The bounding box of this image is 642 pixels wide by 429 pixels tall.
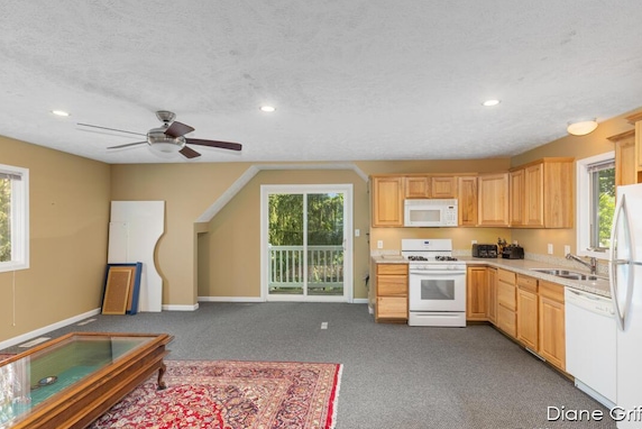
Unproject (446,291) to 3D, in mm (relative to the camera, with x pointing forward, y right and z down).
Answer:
(4558, 1750, 1077)

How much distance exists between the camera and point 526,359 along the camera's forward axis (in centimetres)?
343

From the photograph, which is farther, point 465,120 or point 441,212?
point 441,212

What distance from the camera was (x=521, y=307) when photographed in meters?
3.67

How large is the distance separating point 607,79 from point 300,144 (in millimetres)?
2999

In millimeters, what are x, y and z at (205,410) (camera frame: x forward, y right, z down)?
(2486, -884, 1504)

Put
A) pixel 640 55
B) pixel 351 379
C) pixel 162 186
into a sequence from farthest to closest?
1. pixel 162 186
2. pixel 351 379
3. pixel 640 55

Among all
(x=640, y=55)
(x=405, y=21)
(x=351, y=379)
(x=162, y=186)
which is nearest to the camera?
(x=405, y=21)

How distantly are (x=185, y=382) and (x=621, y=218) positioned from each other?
3.65 m

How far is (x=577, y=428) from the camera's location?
2310mm

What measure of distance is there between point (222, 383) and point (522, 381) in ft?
8.94

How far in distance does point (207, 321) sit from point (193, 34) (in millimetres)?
4060

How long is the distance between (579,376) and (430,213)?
107 inches

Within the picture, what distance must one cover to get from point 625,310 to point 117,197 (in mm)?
6561

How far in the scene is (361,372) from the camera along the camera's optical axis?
10.3 ft

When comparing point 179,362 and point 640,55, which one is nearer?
point 640,55

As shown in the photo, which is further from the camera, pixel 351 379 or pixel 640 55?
pixel 351 379

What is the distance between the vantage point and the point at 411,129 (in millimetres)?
3625

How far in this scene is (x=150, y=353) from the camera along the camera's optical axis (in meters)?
2.67

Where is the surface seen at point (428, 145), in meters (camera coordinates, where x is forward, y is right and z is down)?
(4.35, 1.42, -0.91)

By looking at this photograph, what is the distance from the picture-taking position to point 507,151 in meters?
4.71

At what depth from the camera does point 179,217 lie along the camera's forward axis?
219 inches

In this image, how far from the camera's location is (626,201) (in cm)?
219
